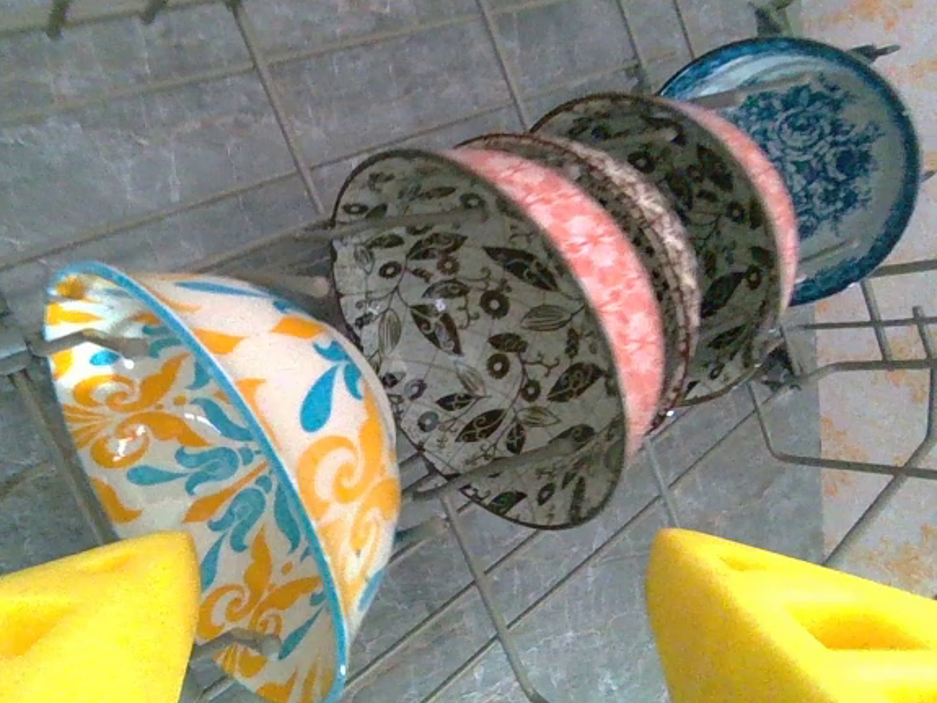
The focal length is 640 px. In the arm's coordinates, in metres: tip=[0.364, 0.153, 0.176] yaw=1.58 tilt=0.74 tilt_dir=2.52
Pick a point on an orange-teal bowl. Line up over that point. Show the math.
Orange-teal bowl: at (220, 473)
Spot straight below the gripper: (343, 523)
Error right in the image: about -0.004 m
Error up in the image: about 0.000 m
Image right, in the arm's axes = (cos(yaw), sin(yaw)) = (cos(1.58), sin(1.58)) = (-0.009, 1.000)
Image up, in the arm's axes = (-sin(yaw), cos(yaw)) = (-1.000, -0.009)
Move = error right * image right + error up * image up = -0.004 * (-0.009, 1.000) + 0.000 * (-1.000, -0.009) = (0.000, -0.004) m
Goal = tip + move = (0.364, 0.153) + (0.000, -0.004) = (0.364, 0.149) m
Distance to move = sqrt(0.000^2 + (-0.004)^2) = 0.004 m
Lined up to begin with (within 0.02 m)? 0.004 < 0.02, so yes
